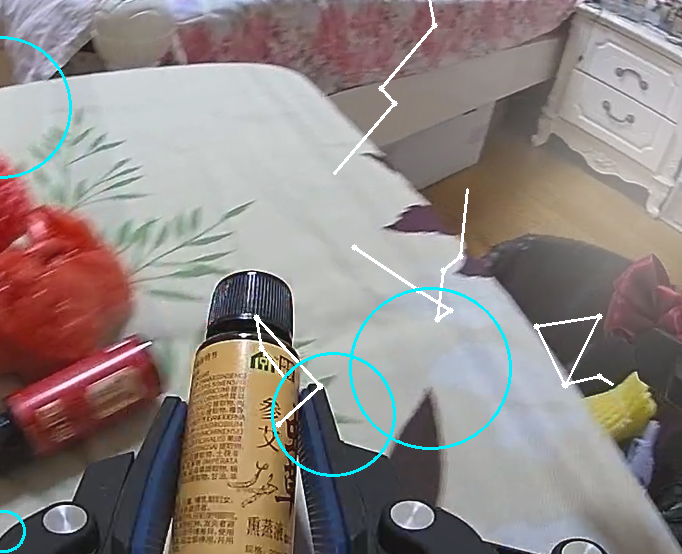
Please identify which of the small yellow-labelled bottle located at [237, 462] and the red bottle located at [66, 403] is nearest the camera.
That would be the small yellow-labelled bottle.
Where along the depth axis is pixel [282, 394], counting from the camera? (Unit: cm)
11 centimeters or so.
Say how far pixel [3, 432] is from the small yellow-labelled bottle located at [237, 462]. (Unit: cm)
Straight line: 10 centimeters.
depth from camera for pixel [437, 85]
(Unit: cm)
Estimated at 122 centimeters.
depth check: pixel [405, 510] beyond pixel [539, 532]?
No
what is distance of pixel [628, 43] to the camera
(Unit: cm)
I'd estimate 155 centimeters.
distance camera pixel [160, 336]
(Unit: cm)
21 centimeters from the camera.
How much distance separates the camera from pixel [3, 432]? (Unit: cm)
Approximately 15 centimeters.
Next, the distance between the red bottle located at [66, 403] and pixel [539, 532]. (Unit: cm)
Close to 17 centimeters.
